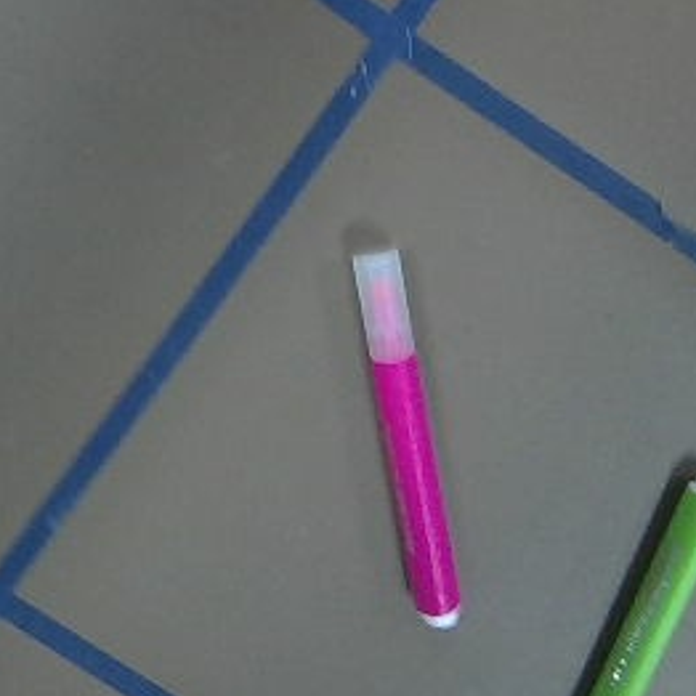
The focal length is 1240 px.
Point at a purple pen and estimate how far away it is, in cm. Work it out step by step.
Position in the image: (421, 511)
Opposite edges: (377, 254), (441, 628)
Apparent size = sqrt((441 - 377)**2 + (628 - 254)**2) = 379 px
Physical size ~ 13.3 cm
Depth = focal length * physical size / apparent size = 1240 * 13.3 / 379 = 43.5 cm
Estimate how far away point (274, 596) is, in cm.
43.3
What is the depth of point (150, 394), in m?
0.423
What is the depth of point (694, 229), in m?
0.412
